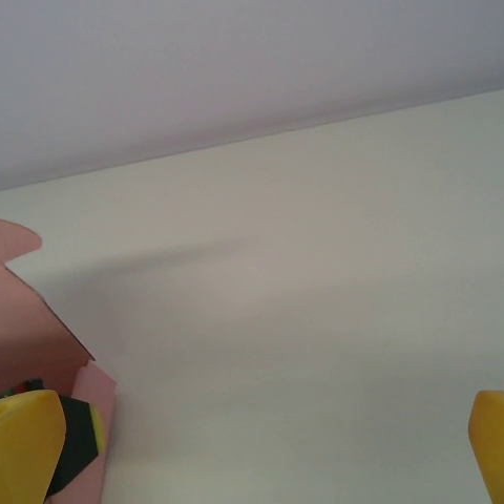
(1) How long is a straight line from the fingertips to the box at pixel (2, 327)? Use inches. Answer in JSON.
Solution: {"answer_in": 11}
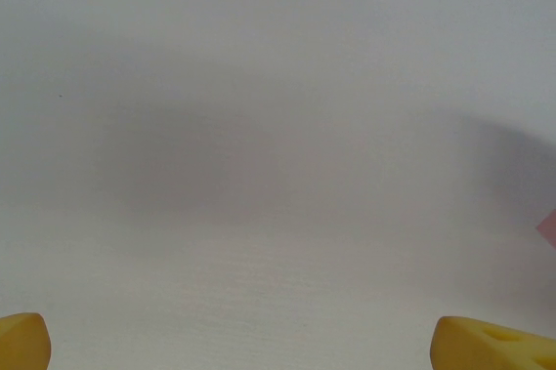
(2) How long is a straight line from the fingertips to the box at pixel (548, 226)? Use inches. Answer in JSON.
Solution: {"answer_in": 11}
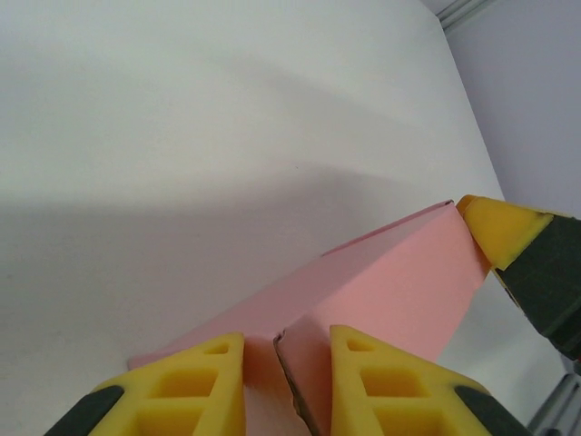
(3) How long is a straight line from the fingertips to the box at pixel (399, 282)? Use inches. Answer in JSON.
Solution: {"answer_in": 2}
